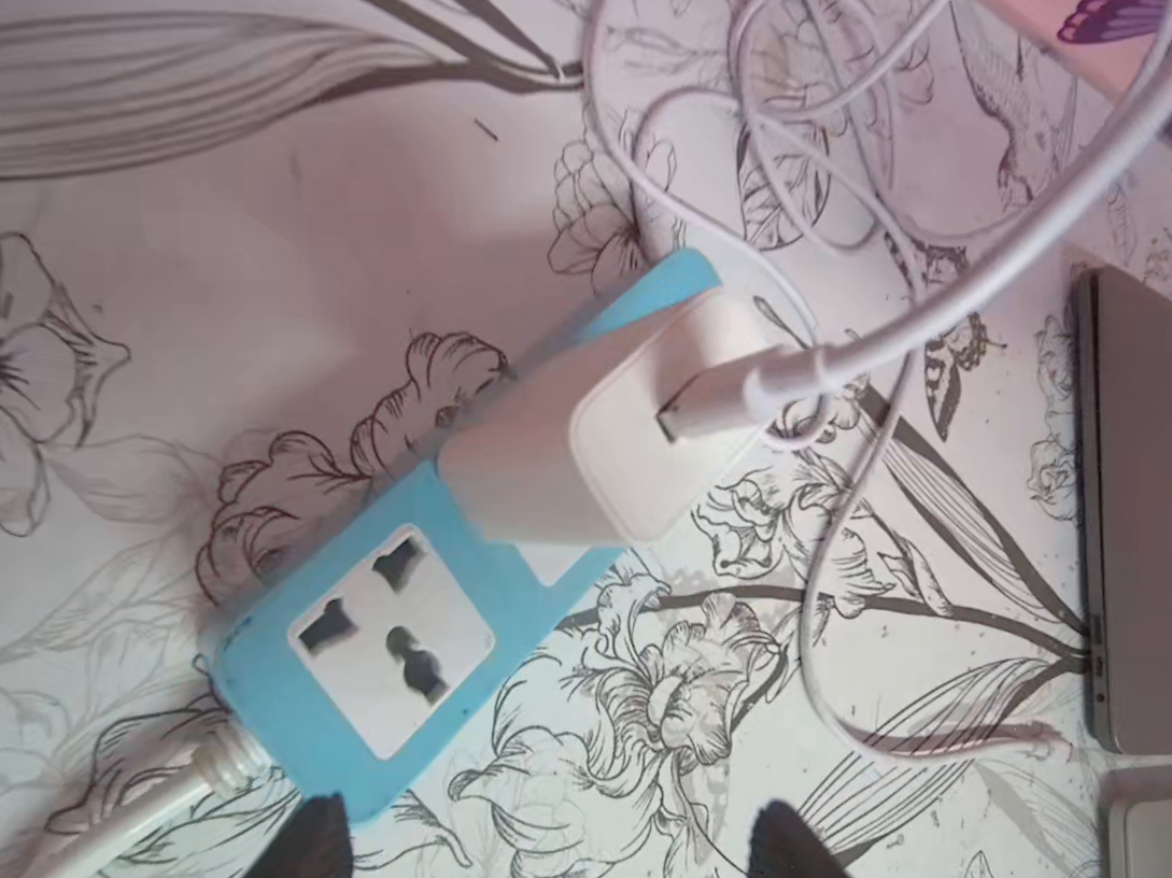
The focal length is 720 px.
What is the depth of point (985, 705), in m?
0.291
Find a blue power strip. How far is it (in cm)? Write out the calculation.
Pixel: (268, 683)
Opposite edges: (327, 542), (490, 698)
Span in the image = √((490 − 327)² + (698 − 542)²) = 226 px
Actual span ≈ 4.8 cm
Distance from the camera = focal length × actual span ÷ span in the image = 720 × 4.8 ÷ 226 = 15.3 cm
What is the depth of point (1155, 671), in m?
0.334
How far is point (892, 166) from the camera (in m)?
0.301
